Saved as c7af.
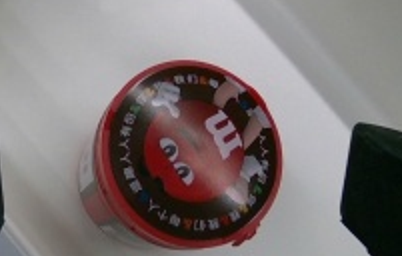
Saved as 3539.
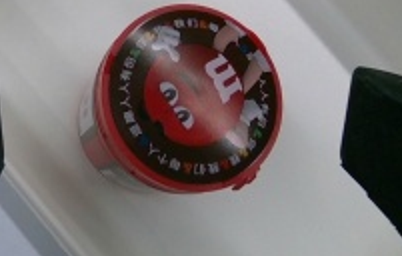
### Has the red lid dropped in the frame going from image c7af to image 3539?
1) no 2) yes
1

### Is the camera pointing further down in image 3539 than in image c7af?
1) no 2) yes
2

